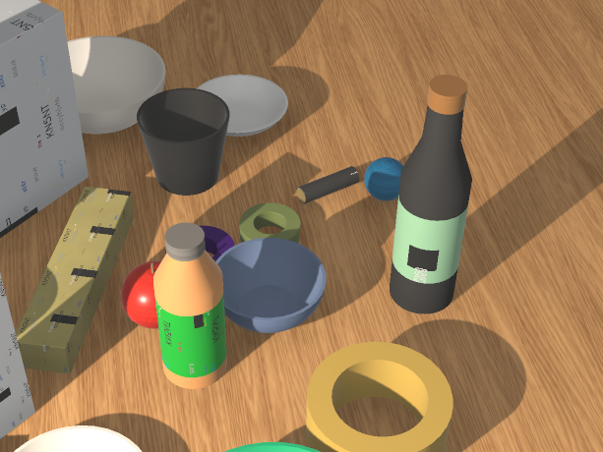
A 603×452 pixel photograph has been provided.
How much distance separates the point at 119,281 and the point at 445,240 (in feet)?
1.002

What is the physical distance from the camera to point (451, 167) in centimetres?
85.7

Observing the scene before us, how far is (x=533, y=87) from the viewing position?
4.019 feet

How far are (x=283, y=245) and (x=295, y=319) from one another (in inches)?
3.55

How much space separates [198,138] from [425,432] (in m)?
0.439

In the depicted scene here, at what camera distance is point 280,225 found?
103.9 cm

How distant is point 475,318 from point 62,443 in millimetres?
376

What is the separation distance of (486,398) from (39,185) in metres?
0.473

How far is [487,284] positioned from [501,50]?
1.321ft

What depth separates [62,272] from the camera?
3.102 ft

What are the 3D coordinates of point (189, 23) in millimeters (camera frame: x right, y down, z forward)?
(-138, -251, 1314)

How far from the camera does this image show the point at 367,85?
1.222 metres

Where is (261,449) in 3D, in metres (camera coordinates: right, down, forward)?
(-0.030, 0.168, 0.798)

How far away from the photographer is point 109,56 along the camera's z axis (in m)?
1.198

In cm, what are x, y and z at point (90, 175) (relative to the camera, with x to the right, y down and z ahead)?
(-21.6, -5.2, 109.7)

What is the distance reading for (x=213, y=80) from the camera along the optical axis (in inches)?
46.67

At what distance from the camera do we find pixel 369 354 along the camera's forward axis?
2.828 ft

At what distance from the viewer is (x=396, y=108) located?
3.907 feet
